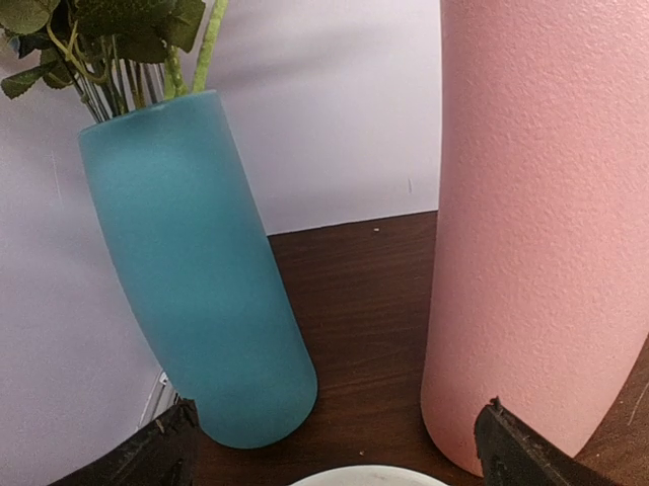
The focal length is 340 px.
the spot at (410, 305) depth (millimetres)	311
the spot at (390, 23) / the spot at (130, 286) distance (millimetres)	413
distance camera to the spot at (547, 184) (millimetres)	78
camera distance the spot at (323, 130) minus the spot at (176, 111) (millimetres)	313
